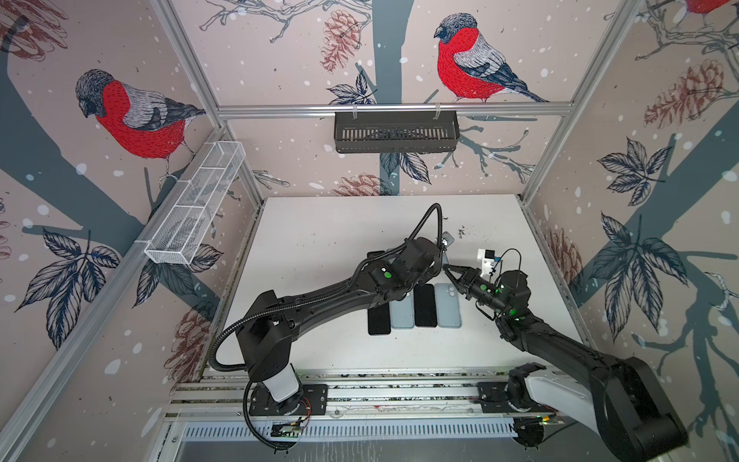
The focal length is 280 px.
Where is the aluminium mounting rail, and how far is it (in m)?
(407, 389), 0.773 m
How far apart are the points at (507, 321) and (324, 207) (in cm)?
85.5
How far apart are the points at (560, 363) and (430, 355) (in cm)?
37.1
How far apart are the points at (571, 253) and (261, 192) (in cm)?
127.1
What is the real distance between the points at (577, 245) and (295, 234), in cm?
103.3
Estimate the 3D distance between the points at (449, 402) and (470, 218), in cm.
68.2
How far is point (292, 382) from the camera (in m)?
0.610
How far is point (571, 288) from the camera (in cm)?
99.7
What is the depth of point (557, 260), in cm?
106.9
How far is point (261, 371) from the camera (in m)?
0.444
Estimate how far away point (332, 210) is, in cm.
123.4
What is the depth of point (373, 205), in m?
1.258
